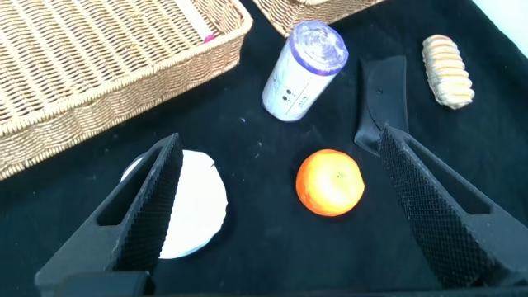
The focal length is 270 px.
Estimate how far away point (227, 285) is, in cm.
25.9
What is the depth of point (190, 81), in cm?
31.9
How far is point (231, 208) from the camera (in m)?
0.290
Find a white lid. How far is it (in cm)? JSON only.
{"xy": [194, 215], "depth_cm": 25.0}
